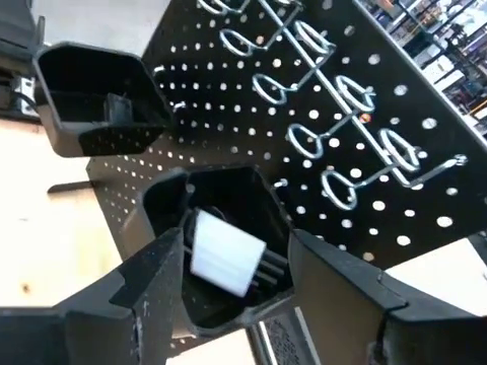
> will need to grip the black bin near [80, 100], how wide is it
Tell me briefly.
It measures about 4.8 in.
